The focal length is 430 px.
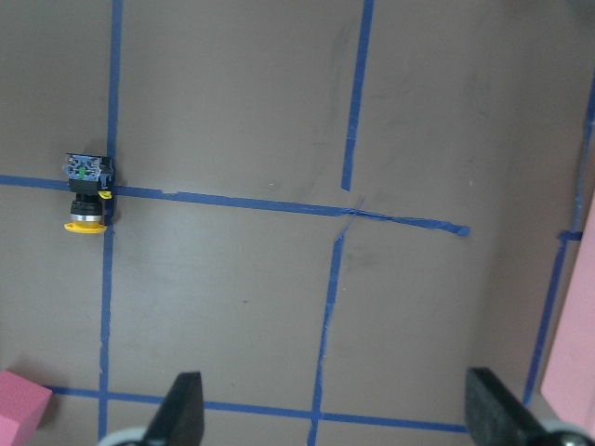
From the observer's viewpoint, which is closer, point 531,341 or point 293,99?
point 293,99

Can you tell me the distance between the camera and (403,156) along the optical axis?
1.437 ft

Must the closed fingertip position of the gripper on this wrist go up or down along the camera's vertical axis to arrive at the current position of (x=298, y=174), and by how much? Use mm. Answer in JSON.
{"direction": "up", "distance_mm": 110}

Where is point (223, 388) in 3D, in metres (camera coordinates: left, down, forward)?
(0.085, 0.185, 0.486)

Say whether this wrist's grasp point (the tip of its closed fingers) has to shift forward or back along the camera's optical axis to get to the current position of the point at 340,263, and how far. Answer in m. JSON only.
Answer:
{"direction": "forward", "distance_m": 0.298}

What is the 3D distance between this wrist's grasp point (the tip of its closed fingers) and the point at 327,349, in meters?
0.33

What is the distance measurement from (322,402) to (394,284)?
15.9 cm

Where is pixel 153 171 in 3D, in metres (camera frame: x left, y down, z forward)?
(0.149, -0.055, 0.444)

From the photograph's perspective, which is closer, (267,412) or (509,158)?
(509,158)

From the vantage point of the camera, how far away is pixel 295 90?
0.43 metres

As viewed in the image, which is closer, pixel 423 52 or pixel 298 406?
pixel 423 52

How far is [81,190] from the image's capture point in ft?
1.37

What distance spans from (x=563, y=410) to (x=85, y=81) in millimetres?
582

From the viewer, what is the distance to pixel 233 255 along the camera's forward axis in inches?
18.04

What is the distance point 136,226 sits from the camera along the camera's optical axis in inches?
17.87

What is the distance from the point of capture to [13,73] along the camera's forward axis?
0.43 meters

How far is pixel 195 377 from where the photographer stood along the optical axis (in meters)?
0.14

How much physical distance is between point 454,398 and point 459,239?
18.3cm

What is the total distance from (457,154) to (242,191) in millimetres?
223

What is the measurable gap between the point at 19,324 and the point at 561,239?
59.3 centimetres

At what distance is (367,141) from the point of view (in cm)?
43.6

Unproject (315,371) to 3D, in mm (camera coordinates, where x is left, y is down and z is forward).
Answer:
(-19, 163, 481)

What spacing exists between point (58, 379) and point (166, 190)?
254mm

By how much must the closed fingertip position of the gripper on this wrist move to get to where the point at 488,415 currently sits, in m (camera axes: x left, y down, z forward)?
(-0.044, -0.001, -0.033)

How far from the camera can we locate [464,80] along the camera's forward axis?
42.4 centimetres
